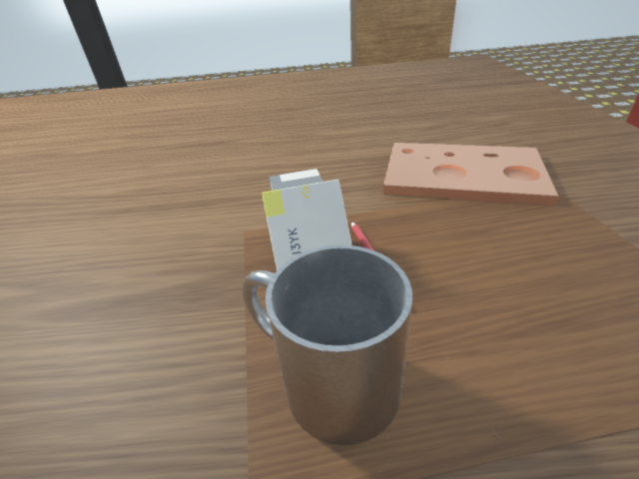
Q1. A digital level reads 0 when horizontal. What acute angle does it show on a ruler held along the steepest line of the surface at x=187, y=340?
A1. approx. 0°

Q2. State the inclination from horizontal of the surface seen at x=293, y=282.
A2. approx. 90°

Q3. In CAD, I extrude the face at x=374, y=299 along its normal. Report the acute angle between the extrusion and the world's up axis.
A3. approx. 90°

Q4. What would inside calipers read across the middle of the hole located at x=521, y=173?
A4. approx. 1.5 inches

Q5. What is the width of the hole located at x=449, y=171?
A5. approx. 1.5 inches

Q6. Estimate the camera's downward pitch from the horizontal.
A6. approx. 37°

